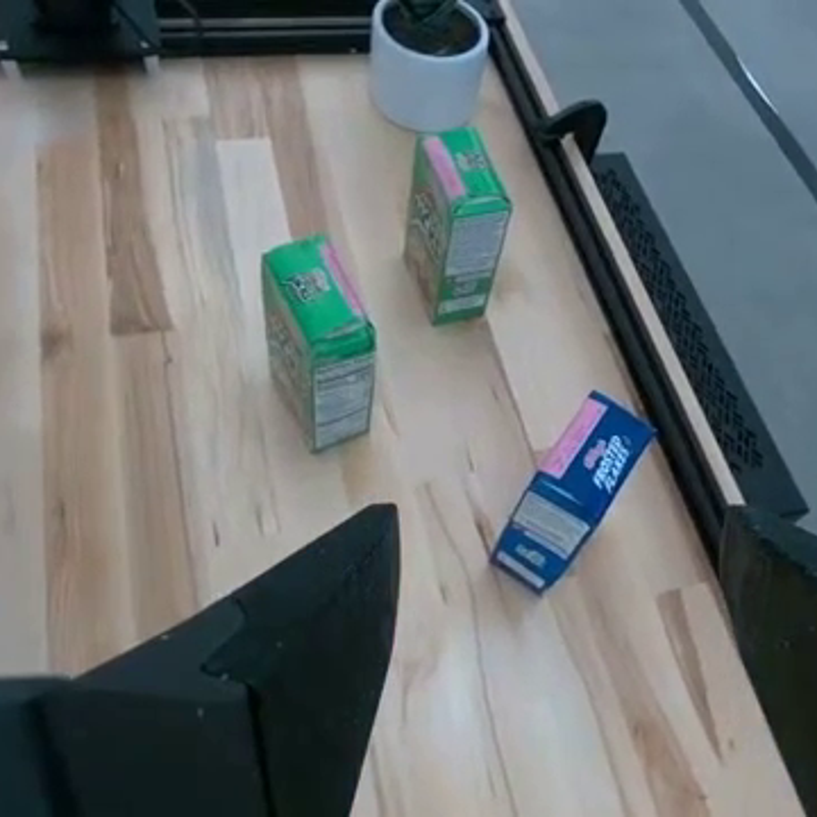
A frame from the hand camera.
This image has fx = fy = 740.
Question: The green cereal box seen at 318,327 is fixed in place; which horizontal direction should the blue cereal box seen at 586,466 be shifted to reach it?
(A) left (B) right
Answer: A

Question: To get the green cereal box seen at 318,327 onto the blue cereal box seen at 586,466, is the required image direction down or up?
(A) up (B) down
Answer: B

Question: Would the fingertips go beyond being level with the green cereal box seen at 318,327 if the gripper moved 500 millimeters the way it points?
(A) No (B) Yes
Answer: B

